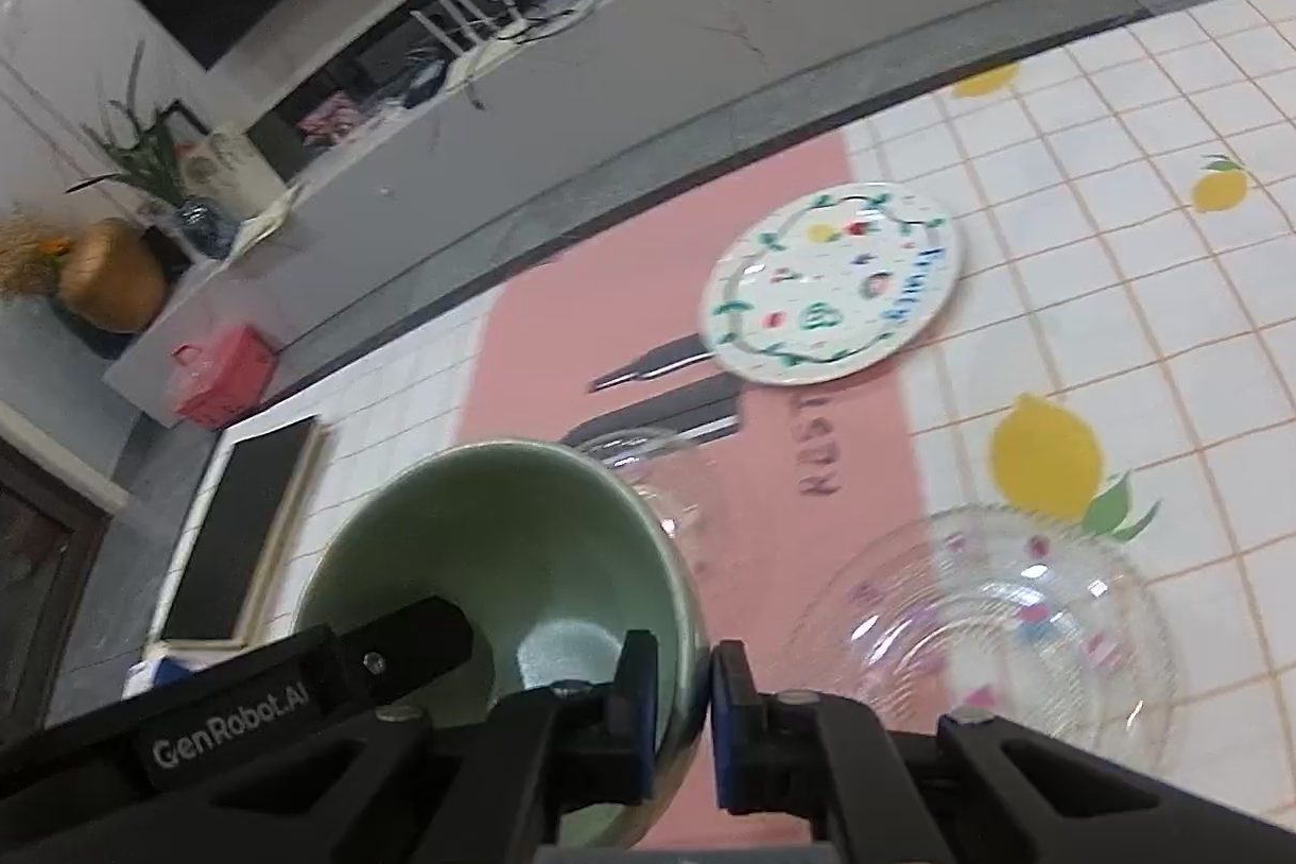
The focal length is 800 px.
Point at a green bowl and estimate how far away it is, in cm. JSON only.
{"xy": [518, 532], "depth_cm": 16.5}
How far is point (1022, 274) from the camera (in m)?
0.36
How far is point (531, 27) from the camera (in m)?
1.36
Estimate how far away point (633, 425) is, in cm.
43.8
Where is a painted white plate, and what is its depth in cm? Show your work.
Pixel: (825, 288)
Edges: (707, 346), (952, 223)
Span in the image = sqrt((952 - 707)**2 + (346 - 223)**2) = 274 px
Actual span ~ 14.7 cm
Depth = focal length * actual span / span in the image = 800 * 14.7 / 274 = 42.9 cm
